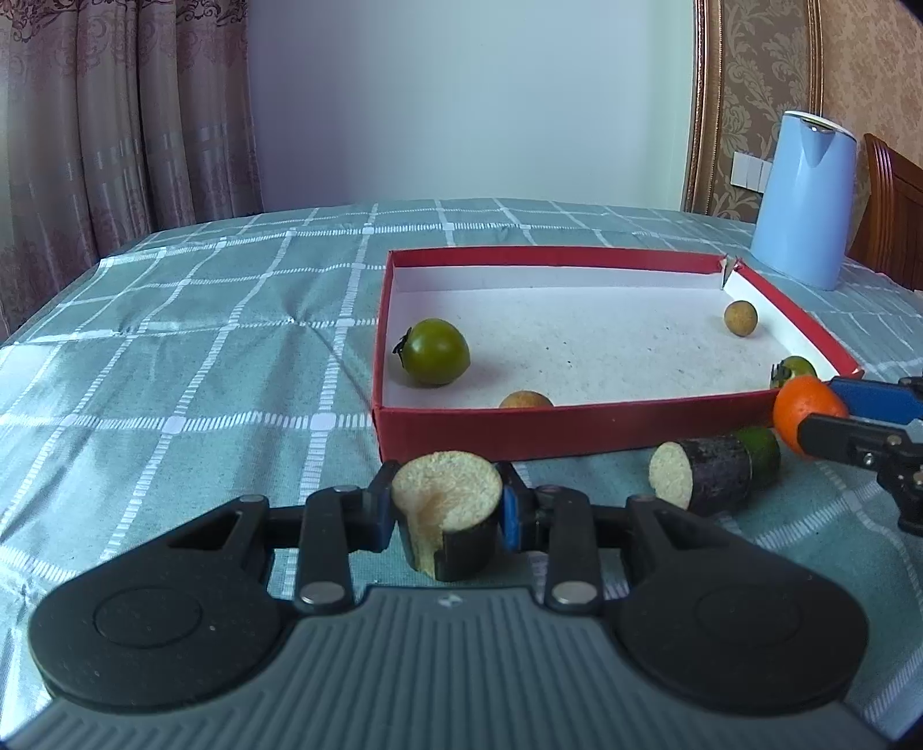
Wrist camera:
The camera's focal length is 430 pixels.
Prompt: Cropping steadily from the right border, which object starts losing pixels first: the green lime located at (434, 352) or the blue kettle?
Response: the blue kettle

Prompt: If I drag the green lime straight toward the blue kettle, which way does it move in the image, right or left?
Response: right

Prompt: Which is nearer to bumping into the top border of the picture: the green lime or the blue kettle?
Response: the blue kettle

